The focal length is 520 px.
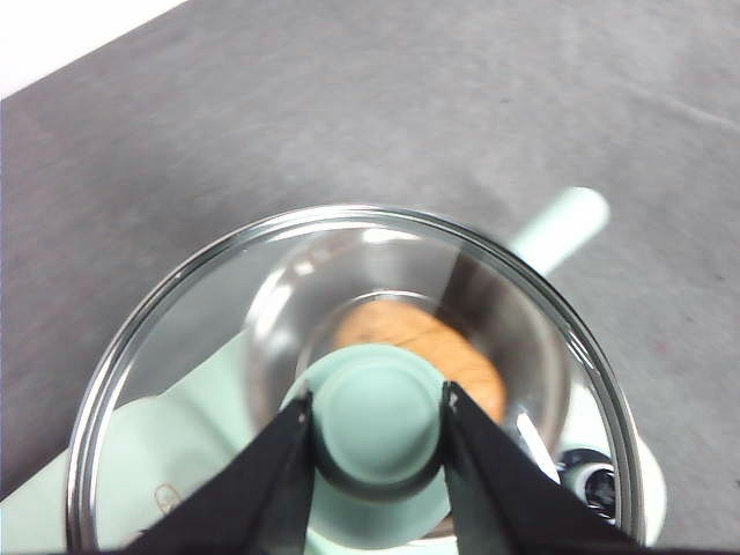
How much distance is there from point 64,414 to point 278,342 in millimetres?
253

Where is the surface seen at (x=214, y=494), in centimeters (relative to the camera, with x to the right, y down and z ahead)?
(-2.4, 3.2, 7.9)

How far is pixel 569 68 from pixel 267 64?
11.51 inches

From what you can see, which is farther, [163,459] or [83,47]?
[83,47]

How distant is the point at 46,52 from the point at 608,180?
49.7 centimetres

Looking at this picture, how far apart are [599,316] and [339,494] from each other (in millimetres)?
357

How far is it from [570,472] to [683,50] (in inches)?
18.60

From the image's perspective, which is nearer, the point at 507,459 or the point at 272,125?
the point at 507,459

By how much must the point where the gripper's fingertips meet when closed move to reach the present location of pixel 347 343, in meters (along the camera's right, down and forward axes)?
(-0.012, -0.006, 0.063)

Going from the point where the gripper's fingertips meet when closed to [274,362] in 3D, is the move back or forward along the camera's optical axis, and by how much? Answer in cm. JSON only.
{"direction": "forward", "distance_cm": 5.5}

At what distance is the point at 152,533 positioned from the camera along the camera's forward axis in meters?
0.070

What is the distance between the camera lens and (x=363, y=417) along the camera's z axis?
0.355 feet

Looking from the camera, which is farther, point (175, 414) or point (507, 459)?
point (175, 414)

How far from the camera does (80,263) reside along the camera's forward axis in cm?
39.3

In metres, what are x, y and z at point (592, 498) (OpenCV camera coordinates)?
(0.117, 0.121, 0.290)

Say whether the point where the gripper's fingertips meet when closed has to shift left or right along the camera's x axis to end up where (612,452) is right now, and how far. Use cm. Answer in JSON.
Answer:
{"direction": "right", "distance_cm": 6.9}

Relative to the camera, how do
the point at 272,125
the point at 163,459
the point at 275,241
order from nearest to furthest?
the point at 275,241
the point at 163,459
the point at 272,125

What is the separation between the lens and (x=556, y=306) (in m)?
0.172

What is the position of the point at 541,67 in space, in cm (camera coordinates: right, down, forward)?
(16.0, -20.6, 51.7)

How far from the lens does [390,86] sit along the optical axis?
0.491 metres

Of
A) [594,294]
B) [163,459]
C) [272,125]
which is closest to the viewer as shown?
[163,459]

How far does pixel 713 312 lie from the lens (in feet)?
1.401

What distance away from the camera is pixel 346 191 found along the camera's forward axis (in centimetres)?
44.1

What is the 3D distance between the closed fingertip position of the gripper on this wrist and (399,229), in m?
0.073

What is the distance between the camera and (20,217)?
0.405 m

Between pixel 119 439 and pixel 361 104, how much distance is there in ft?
1.151

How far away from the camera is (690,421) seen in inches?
15.32
